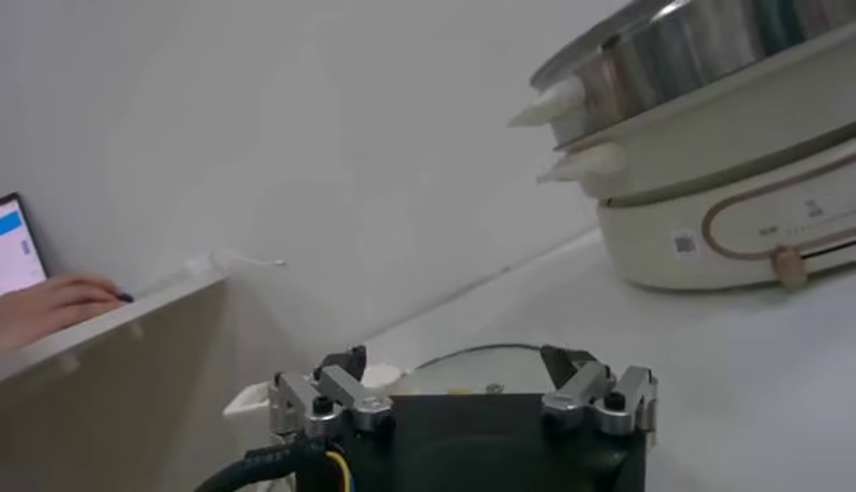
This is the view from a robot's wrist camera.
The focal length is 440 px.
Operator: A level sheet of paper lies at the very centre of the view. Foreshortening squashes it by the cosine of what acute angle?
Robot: 83 degrees.
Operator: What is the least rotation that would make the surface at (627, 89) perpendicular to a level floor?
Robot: 6 degrees.
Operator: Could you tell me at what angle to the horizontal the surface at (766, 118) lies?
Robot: 87 degrees.
